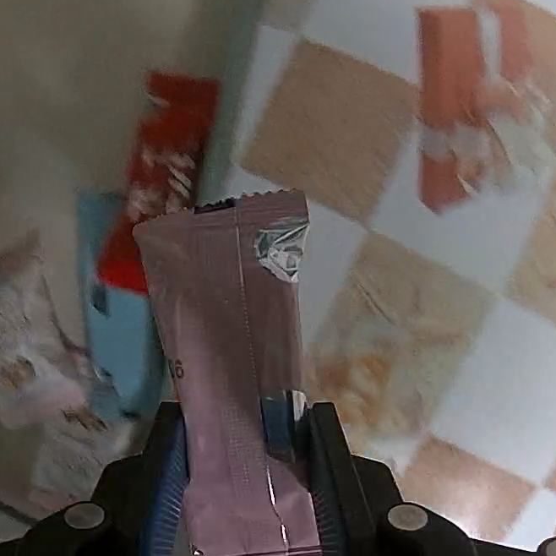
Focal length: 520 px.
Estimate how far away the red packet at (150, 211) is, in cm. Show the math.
Physical span ≈ 9.6 cm
Opposite edges: (129, 290), (186, 77)
Apparent span = √((186 - 129)² + (290 - 77)²) = 220 px
Depth = focal length · physical span / apparent span = 520 · 9.6 / 220 = 22.7 cm
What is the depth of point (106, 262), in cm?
21.3
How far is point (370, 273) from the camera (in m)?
0.216
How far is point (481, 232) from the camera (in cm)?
20.4
